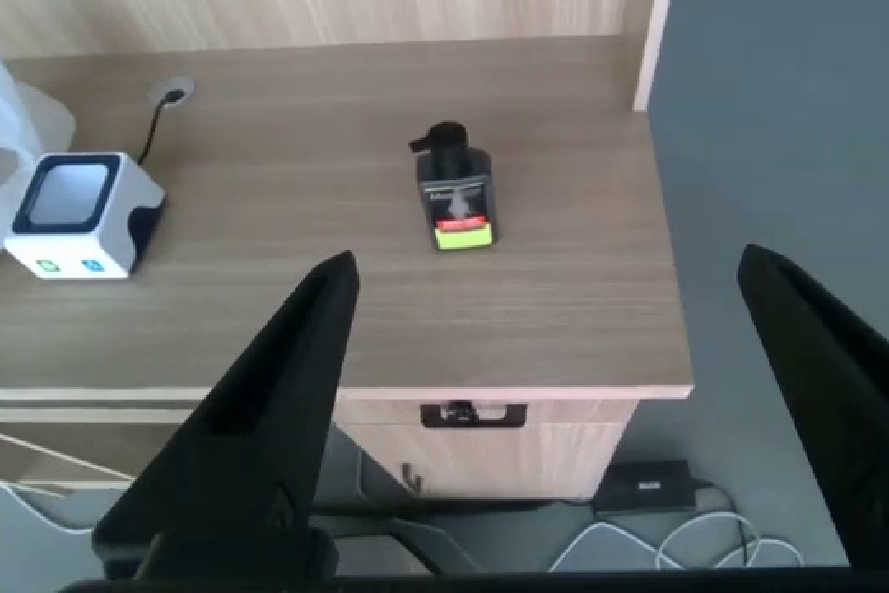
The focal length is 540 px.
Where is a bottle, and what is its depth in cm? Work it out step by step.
Position in the image: (456, 188)
Edges: (420, 193), (490, 179)
Apparent size = sqrt((490 - 420)**2 + (193 - 179)**2) = 71 px
True size ~ 6.0 cm
Distance = focal length * true size / apparent size = 540 * 6.0 / 71 = 45.6 cm
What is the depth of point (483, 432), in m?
0.62
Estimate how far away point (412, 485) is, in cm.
85.9
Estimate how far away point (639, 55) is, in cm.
56.4
